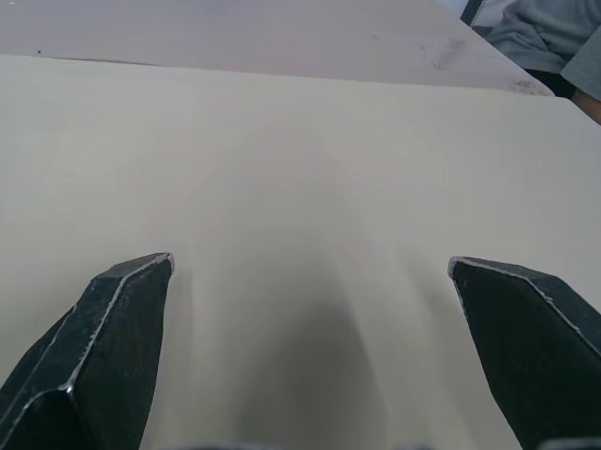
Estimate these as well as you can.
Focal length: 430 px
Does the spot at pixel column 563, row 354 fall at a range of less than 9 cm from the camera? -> yes
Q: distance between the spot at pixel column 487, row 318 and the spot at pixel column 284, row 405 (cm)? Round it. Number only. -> 5
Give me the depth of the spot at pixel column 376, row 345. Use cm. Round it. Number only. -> 11
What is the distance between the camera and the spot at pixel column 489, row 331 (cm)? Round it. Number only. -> 9
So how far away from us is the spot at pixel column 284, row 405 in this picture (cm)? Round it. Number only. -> 10
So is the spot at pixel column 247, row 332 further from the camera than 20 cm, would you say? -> no
